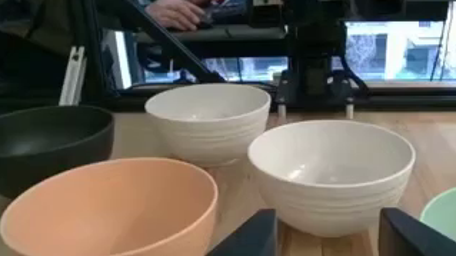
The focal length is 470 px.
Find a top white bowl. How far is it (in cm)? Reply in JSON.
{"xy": [229, 126], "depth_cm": 51.3}
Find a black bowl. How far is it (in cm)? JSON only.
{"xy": [26, 140], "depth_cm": 52.5}
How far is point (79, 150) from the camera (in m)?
0.448
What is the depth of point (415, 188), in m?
0.512
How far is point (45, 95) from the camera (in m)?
0.818
